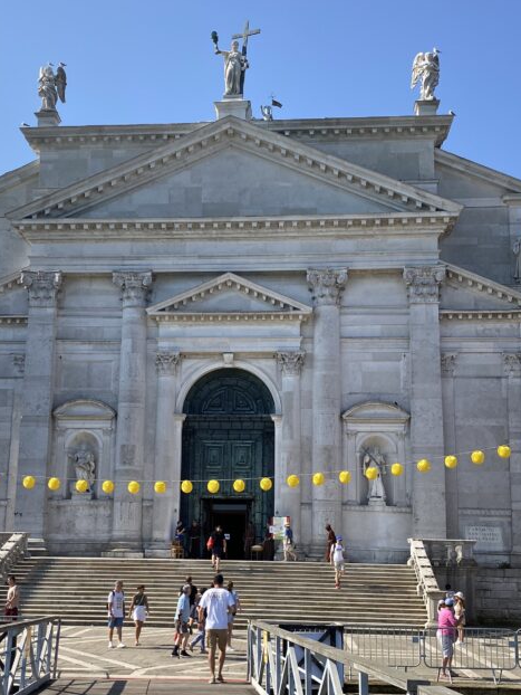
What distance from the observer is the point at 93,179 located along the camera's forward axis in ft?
117

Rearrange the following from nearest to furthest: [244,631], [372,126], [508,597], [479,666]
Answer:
[479,666] < [244,631] < [508,597] < [372,126]

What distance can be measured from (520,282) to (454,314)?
3.97 m

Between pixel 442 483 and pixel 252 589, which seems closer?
pixel 252 589

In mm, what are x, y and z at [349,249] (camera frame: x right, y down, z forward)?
(3577, -3917, 35455)

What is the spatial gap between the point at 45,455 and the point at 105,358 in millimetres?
4729

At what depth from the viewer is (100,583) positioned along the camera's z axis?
93.5 ft

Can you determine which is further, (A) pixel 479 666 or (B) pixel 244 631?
(B) pixel 244 631

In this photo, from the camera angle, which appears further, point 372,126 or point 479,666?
point 372,126

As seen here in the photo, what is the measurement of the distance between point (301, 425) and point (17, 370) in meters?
12.4

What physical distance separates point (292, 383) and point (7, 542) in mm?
12570

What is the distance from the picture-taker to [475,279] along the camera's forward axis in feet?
116

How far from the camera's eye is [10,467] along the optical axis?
115 ft

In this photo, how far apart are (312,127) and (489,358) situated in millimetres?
12670

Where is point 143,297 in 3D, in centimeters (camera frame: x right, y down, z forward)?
(-483, -204, 3548)

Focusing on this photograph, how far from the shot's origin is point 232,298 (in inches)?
1392

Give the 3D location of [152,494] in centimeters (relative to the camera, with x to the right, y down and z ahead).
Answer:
(-425, 576, 3339)

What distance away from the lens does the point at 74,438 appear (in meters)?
34.5

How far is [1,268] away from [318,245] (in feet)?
48.2

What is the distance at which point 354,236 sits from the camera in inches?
1398

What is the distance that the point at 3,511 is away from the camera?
34578 mm

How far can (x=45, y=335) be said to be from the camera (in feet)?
115

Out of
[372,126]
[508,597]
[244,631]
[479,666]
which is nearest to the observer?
[479,666]
